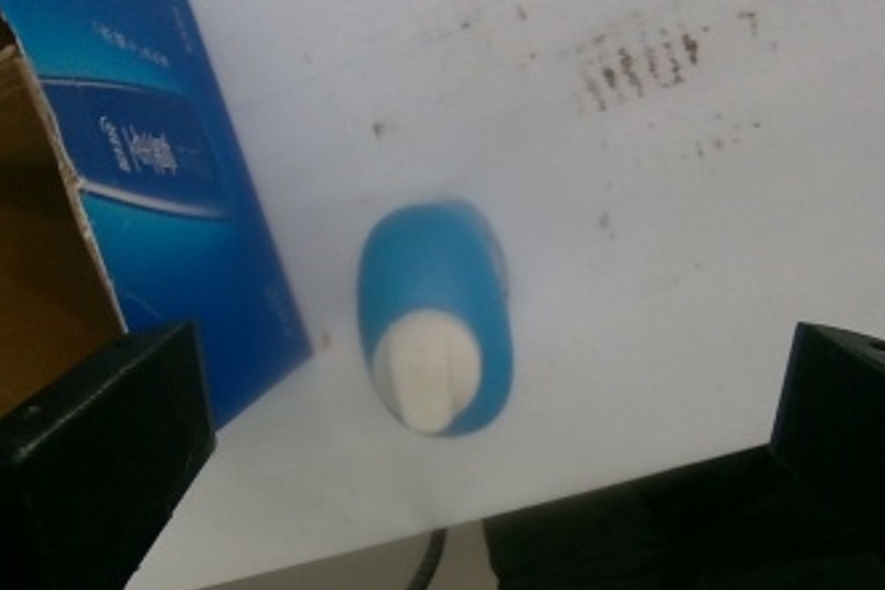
Question: What's the actual width across the blue bottle?
Answer: 49 mm or so.

Question: How far is the blue box at [155, 174] to the blue bottle at [437, 317]?
Answer: Somewhere around 157 mm.

Question: Which is nearer to us in this shot, the blue box or the blue bottle?
Answer: I'd say the blue bottle.

